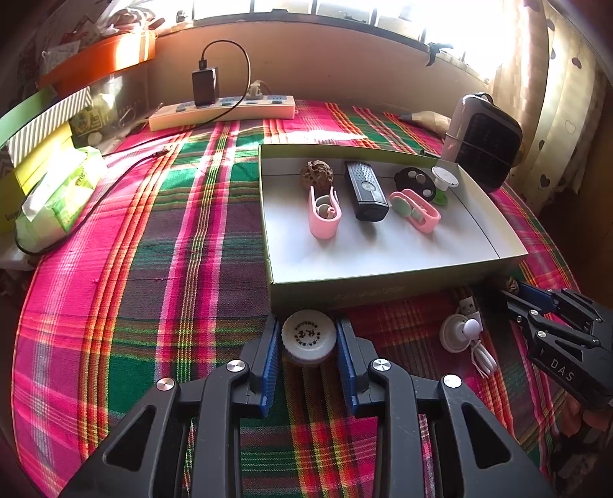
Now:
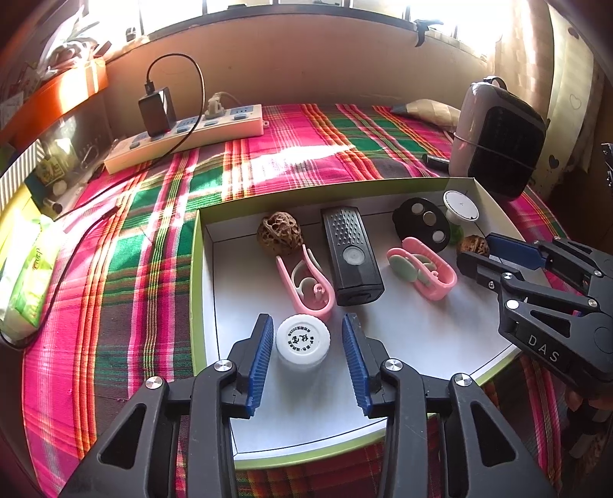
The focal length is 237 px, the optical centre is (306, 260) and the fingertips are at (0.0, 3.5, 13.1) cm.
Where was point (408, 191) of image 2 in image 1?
[407, 164]
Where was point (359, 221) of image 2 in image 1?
[372, 172]
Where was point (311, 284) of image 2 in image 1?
[326, 207]
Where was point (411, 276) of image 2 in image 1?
[406, 212]
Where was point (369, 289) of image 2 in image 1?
[378, 205]
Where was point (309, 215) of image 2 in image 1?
[336, 167]
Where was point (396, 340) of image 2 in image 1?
[396, 249]
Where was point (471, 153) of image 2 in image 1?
[458, 148]
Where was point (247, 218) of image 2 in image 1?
[295, 160]
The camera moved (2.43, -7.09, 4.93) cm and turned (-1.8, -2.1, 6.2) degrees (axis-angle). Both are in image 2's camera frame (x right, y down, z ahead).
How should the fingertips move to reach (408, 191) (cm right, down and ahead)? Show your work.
Same point in image 1: (407, 164)
Lens distortion: too large to triangulate
Estimated depth ≈ 17.3 cm
Right of the camera ≈ 8.3 cm
Down from the camera ≈ -5.6 cm
Offset = (right, down, depth) - fingertips = (8.3, -5.6, 17.3) - (0.0, 3.5, 13.1) = (8.3, -9.1, 4.2) cm
Would the fingertips close on that exact spot? no
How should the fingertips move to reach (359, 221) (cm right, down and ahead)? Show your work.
Same point in image 1: (372, 172)
Lens distortion: too large to triangulate
Estimated depth ≈ 15.2 cm
Right of the camera = (x - centre x) * depth / focal length = (359 - 306) * 15.2 / 237 = 3.4 cm
Down from the camera = (y - centre y) * depth / focal length = (221 - 260) * 15.2 / 237 = -2.5 cm
Offset = (right, down, depth) - fingertips = (3.4, -2.5, 15.2) - (0.0, 3.5, 13.1) = (3.4, -6.0, 2.1) cm
Would the fingertips close on that exact spot? no
